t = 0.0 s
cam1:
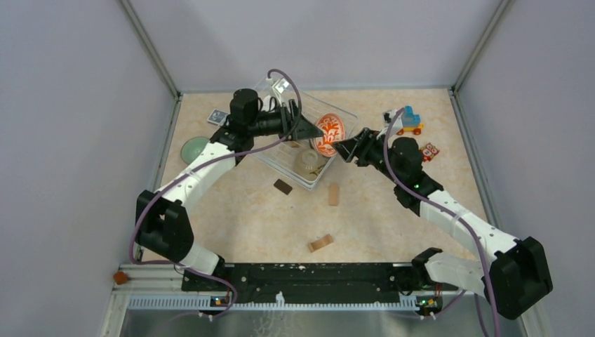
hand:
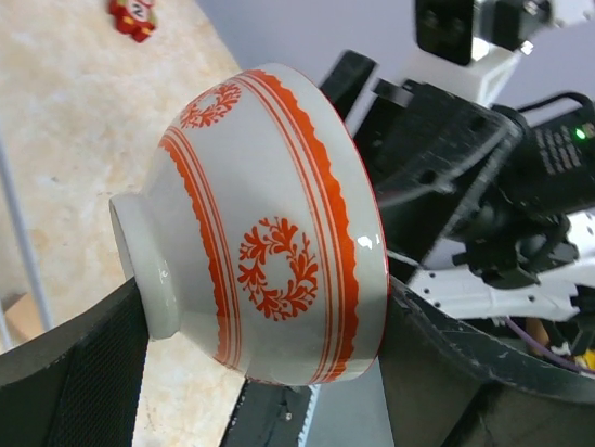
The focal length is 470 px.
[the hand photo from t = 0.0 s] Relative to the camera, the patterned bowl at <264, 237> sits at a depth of 120mm.
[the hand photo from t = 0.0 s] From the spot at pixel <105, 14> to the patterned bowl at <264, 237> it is 494mm.
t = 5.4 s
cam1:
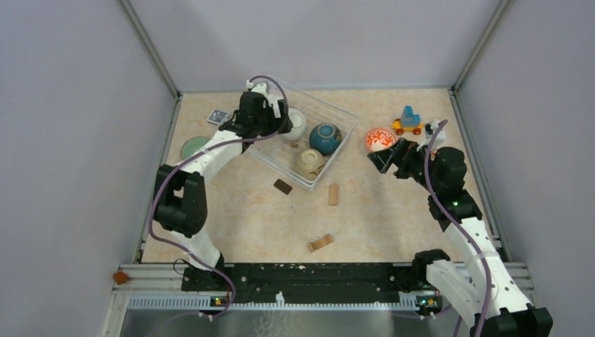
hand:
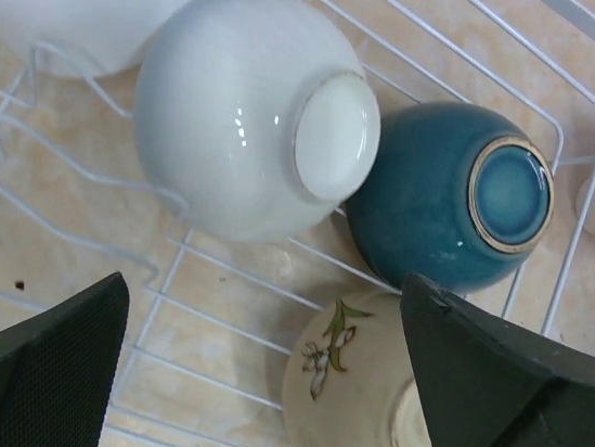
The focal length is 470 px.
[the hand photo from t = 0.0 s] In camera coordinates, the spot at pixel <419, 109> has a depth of 247mm.
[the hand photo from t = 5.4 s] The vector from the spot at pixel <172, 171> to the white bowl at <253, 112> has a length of 41mm.
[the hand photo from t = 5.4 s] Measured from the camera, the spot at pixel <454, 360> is 110mm away.
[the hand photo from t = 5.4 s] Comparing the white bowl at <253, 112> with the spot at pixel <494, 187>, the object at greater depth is the spot at pixel <494, 187>.
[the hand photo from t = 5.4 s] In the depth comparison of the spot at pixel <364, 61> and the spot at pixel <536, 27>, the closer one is the spot at pixel <364, 61>.
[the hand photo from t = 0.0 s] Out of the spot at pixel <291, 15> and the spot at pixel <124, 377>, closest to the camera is the spot at pixel <124, 377>.
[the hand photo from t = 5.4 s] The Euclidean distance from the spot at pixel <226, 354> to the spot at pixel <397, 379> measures 107mm.
